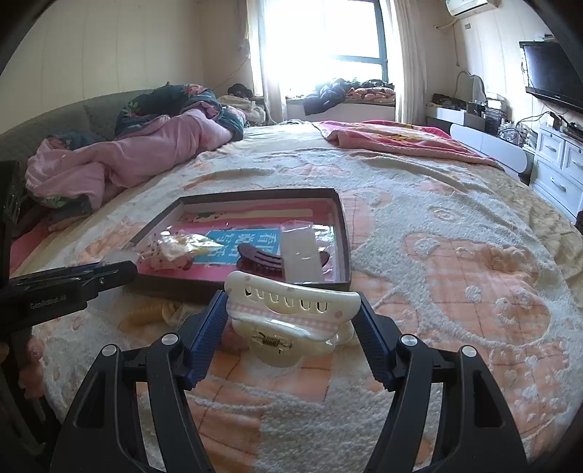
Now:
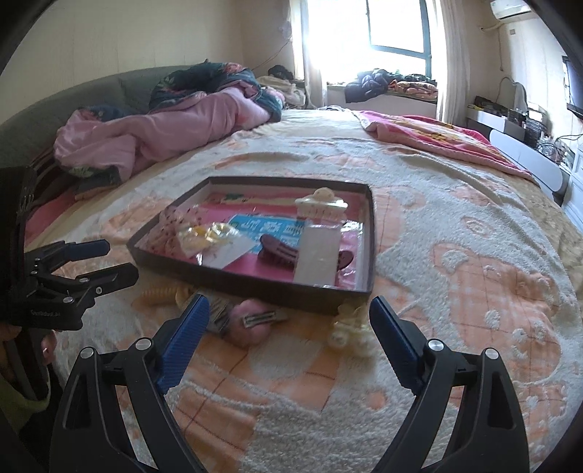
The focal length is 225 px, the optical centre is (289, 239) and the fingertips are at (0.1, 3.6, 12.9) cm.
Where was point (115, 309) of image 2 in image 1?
[103, 334]
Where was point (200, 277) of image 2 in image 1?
[184, 291]
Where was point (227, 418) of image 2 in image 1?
[231, 424]
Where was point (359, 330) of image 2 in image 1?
[347, 321]
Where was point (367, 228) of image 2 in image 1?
[337, 229]
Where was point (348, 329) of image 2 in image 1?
[335, 320]
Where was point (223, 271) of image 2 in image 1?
[208, 281]
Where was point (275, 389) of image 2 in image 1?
[274, 388]
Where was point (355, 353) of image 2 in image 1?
[347, 343]
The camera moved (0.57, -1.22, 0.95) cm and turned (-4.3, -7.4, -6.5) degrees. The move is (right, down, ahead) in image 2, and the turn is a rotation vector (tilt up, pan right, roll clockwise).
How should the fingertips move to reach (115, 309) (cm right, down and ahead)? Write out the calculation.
In image 1: (103, 334)
Lens distortion: too large to triangulate
Depth ≈ 19.6 cm
Right of the camera ≈ -20.5 cm
Down from the camera ≈ 8.4 cm
From the fingertips = (right, down, depth) − fingertips = (-20.5, 8.4, 19.6) − (0.1, 3.6, 12.9) = (-20.6, 4.8, 6.7) cm
If I closed now, would that point be between the fingertips? no
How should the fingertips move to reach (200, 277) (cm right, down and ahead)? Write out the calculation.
In image 1: (184, 291)
Lens distortion: too large to triangulate
Depth ≈ 21.5 cm
Right of the camera ≈ -9.0 cm
Down from the camera ≈ 3.9 cm
From the fingertips = (right, down, depth) − fingertips = (-9.0, 3.9, 21.5) − (0.1, 3.6, 12.9) = (-9.1, 0.3, 8.6) cm
If I closed now, would that point be between the fingertips? no
